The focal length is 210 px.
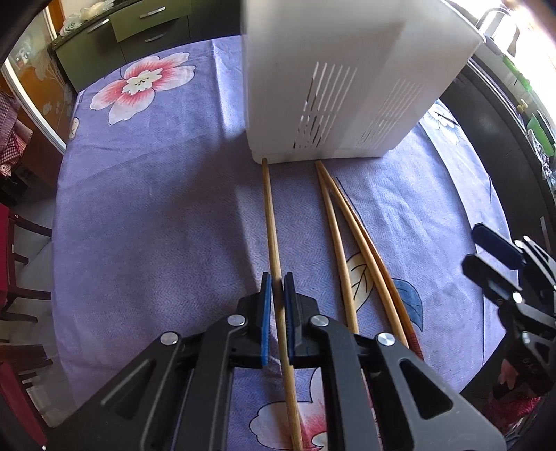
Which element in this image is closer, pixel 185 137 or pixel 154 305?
pixel 154 305

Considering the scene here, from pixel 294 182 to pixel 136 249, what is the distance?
134mm

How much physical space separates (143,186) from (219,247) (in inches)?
3.43

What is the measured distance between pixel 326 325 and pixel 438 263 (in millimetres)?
157

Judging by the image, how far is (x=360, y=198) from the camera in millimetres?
167

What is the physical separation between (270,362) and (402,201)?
17.4 cm

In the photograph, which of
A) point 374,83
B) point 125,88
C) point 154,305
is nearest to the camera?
point 374,83

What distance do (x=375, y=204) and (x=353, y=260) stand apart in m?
0.055

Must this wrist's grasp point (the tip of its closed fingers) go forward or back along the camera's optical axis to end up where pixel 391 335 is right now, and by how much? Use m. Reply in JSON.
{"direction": "back", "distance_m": 0.065}

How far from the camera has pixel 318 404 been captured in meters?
0.114

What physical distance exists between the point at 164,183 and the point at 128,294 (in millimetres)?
92

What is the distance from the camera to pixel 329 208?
15.8 cm

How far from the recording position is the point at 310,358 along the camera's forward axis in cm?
6.7

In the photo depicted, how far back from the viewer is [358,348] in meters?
0.069

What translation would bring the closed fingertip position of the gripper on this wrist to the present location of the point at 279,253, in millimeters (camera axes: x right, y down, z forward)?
(3, -17, 17)

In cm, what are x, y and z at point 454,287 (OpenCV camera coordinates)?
(17.7, 5.9, 15.1)

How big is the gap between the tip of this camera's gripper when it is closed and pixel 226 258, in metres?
0.038

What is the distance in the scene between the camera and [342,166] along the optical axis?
0.573 feet

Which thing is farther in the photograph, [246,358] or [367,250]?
[367,250]

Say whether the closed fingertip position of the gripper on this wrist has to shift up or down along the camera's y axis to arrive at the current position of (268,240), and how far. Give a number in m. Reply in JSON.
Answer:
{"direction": "up", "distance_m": 0.026}

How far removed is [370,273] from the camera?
14.9cm

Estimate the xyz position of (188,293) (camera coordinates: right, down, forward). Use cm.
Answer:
(-6.0, 4.5, 13.2)

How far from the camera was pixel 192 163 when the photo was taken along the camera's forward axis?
16.2 cm

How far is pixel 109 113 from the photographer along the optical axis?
17.7cm

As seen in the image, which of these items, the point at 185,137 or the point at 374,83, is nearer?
the point at 374,83

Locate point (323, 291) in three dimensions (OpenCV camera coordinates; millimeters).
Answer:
(33, 45, 141)

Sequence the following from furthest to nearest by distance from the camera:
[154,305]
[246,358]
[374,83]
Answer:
[154,305] > [374,83] > [246,358]
